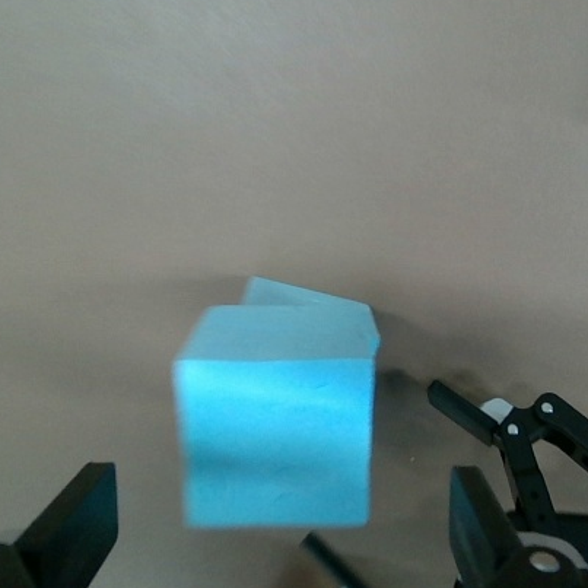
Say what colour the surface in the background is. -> greyish beige
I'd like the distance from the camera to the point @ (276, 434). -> About 17.3 centimeters
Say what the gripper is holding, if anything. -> nothing
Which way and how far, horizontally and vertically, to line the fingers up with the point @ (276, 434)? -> Left: 0.3 centimeters, up: 1.0 centimeters
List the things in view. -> light blue blocks, black gripper parts, plain greyish-beige surface
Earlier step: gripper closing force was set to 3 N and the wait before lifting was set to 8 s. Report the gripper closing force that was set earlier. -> 3 N
